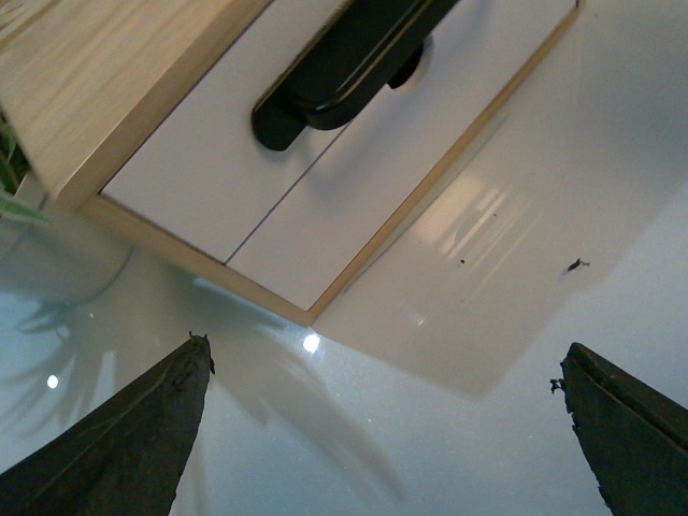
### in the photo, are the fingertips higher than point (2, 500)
Yes.

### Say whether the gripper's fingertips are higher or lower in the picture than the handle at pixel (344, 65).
In the picture, the gripper's fingertips appear lower than the handle at pixel (344, 65).

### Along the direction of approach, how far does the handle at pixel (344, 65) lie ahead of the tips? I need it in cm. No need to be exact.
I'd say 14 cm.

